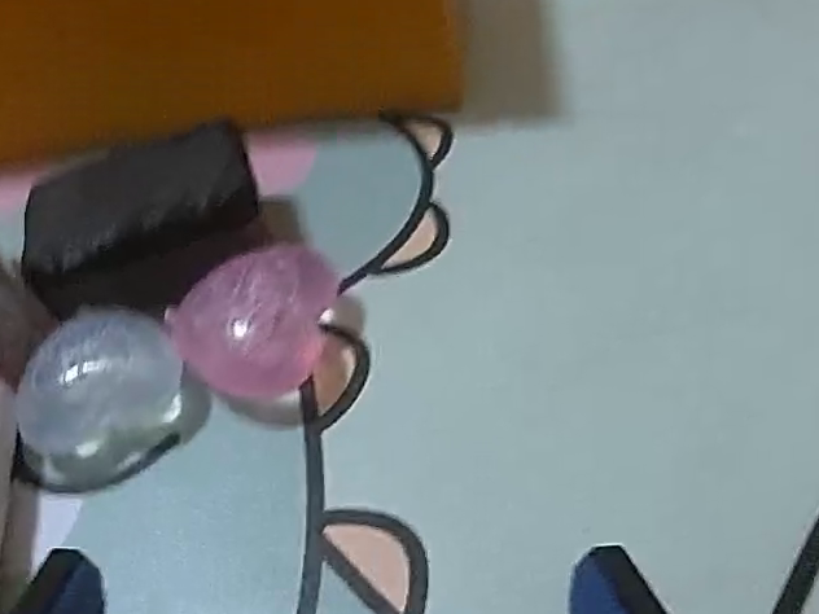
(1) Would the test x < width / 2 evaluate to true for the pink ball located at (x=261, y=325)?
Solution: yes
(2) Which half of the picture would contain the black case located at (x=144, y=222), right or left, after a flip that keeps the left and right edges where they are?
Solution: left
